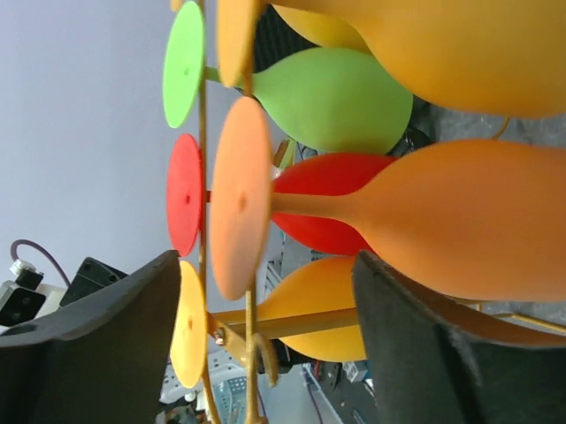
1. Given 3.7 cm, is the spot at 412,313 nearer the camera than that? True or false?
false
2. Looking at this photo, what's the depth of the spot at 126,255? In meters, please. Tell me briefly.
The camera sees the spot at 126,255 at a depth of 0.906 m.
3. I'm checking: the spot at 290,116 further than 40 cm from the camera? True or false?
false
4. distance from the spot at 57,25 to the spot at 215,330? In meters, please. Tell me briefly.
The spot at 215,330 lies at a distance from the spot at 57,25 of about 0.780 m.
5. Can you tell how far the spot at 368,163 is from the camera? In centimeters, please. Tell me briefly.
The estimated depth of the spot at 368,163 from the camera is 26.1 cm.
